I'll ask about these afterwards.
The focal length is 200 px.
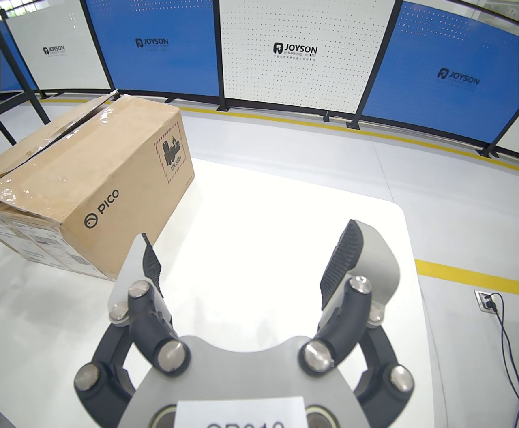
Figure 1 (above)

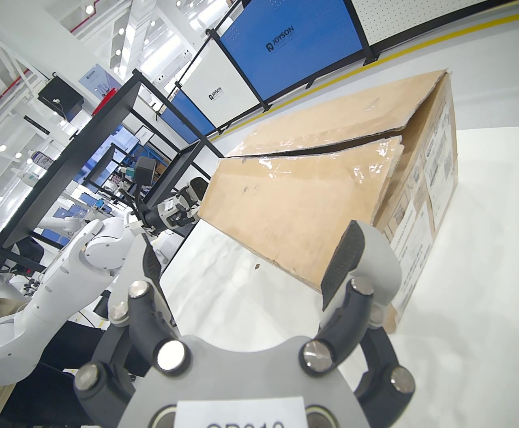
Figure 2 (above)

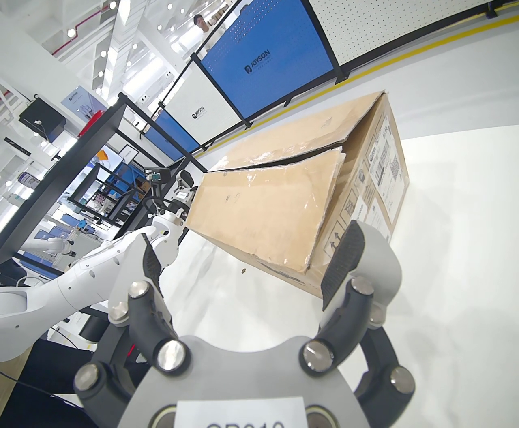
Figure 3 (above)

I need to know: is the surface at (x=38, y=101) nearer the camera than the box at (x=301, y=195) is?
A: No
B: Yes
A: No
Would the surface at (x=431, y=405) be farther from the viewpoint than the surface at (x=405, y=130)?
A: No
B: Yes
A: No
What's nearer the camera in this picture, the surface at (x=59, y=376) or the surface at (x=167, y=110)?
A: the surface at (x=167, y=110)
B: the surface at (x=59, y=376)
B: the surface at (x=59, y=376)
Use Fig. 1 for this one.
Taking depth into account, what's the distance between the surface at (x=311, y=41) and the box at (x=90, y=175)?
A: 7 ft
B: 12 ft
A: 7 ft
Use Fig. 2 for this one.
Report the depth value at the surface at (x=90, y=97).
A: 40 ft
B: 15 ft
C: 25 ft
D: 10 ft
D: 10 ft
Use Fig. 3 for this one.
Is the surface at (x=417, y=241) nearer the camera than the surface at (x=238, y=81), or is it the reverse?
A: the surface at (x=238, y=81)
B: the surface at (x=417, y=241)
B: the surface at (x=417, y=241)
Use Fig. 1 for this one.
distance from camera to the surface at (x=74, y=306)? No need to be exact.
1 ft
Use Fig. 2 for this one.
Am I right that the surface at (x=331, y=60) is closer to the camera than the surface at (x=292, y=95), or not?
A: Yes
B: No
A: Yes
